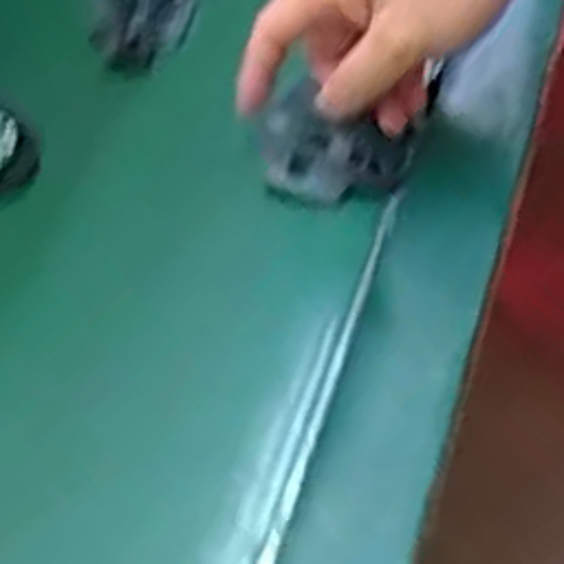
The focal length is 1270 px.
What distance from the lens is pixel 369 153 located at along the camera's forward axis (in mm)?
596

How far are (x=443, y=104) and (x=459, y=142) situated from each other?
24mm

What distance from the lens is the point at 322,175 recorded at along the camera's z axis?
1.959 feet

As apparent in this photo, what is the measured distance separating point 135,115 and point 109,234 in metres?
0.068

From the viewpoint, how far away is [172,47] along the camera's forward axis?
67.9 cm

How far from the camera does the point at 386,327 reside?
55.8cm

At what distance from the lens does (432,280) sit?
565 millimetres

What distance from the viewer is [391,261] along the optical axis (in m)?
0.581

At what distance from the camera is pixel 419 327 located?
552mm

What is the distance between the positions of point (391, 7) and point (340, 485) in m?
0.201

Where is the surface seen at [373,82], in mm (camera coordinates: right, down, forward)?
(41, -90, 571)

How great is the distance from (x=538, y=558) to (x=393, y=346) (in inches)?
29.90

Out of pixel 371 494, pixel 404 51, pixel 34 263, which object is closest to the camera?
pixel 371 494

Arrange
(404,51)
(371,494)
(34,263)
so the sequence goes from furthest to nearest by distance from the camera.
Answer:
(34,263), (404,51), (371,494)

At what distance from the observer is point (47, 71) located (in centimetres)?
65.5

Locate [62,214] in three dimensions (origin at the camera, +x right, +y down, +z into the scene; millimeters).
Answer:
(-107, -33, 627)

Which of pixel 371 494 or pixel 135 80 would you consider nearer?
pixel 371 494

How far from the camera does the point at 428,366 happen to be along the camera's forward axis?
530 mm

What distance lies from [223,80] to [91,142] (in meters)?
0.081

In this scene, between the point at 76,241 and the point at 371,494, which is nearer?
the point at 371,494

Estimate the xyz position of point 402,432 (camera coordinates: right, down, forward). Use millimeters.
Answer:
(49, 61, 513)

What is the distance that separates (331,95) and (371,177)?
4.2 cm
